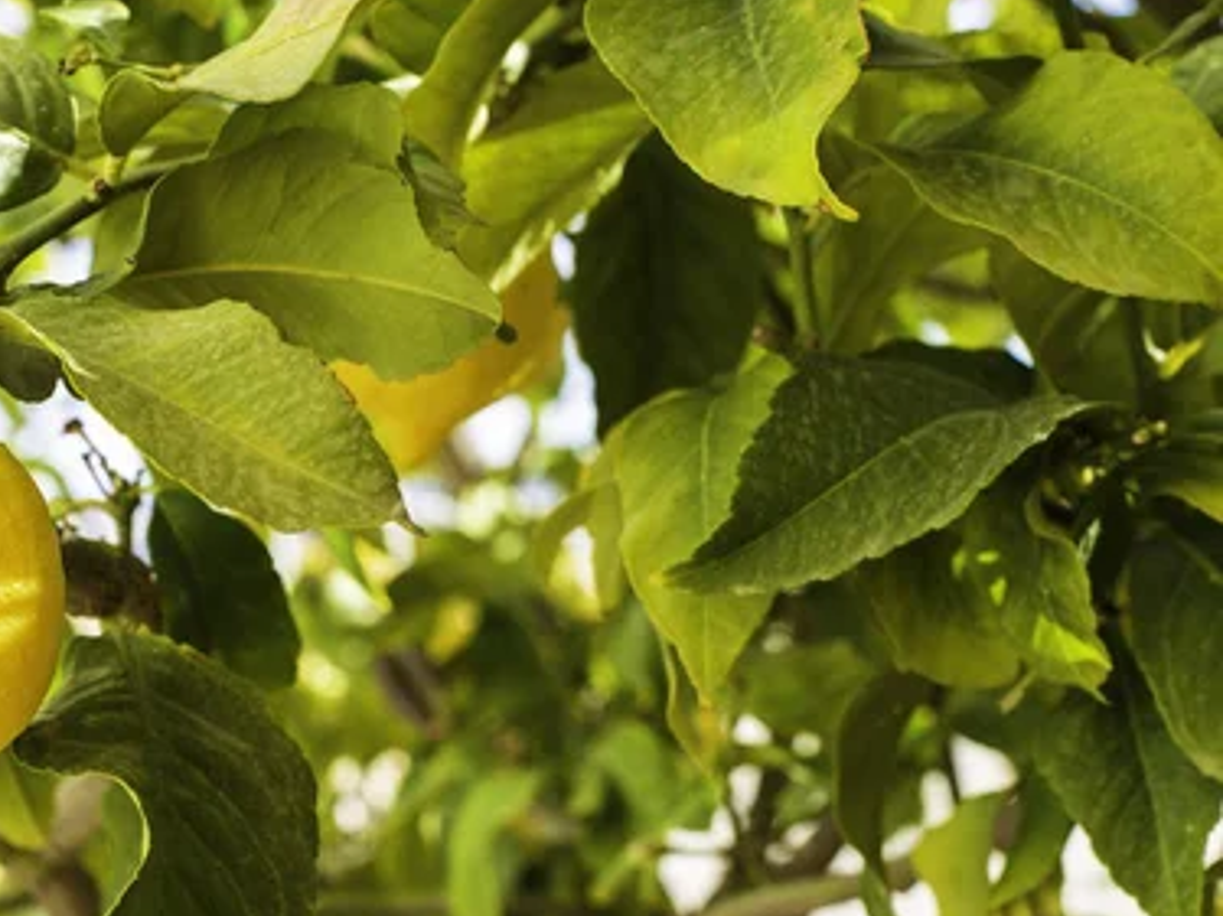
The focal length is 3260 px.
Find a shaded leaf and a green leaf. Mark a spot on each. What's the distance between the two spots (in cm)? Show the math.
Shaded leaf: at (859, 471), depth ≈ 65.2 cm
Green leaf: at (177, 894), depth ≈ 62.1 cm
Gap across the image ≈ 15.9 cm
Depth gap = 65.2 - 62.1 = 3.1 cm
Distance = √(gap across the image² + depth gap²) = √(15.9² + 3.1²) = 16.2 cm
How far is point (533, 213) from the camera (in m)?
0.745
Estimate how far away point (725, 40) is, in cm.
61.2
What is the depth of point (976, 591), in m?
0.689
